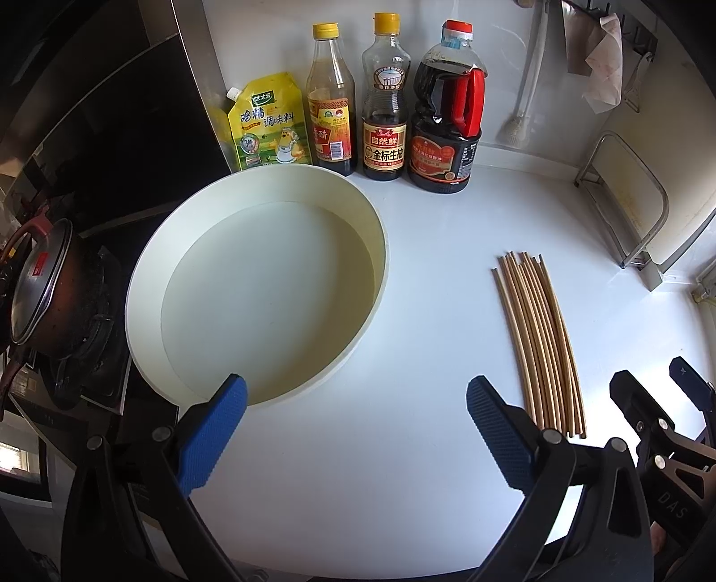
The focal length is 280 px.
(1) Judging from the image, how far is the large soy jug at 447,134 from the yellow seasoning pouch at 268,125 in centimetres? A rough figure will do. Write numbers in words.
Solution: Twenty-seven centimetres.
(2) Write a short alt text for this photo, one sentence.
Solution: Open gripper jaws over a white kitchen counter with a round basin, chopsticks and condiments.
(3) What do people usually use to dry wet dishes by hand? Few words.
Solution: a dish towel
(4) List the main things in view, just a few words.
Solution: round basin, chopsticks, sauce bottles, yellow pouch, lidded pan, metal rack
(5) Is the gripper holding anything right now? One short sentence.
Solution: No, the gripper jaws are open with nothing between them.
